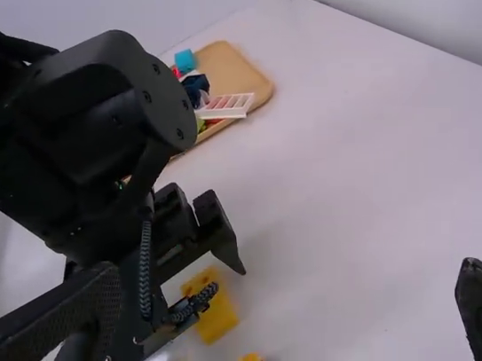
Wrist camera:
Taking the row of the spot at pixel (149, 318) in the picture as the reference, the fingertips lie above it.
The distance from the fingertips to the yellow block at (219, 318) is 9.0 inches.
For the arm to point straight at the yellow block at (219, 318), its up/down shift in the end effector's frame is 7.1 inches down.
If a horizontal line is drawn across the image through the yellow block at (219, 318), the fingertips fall above it.
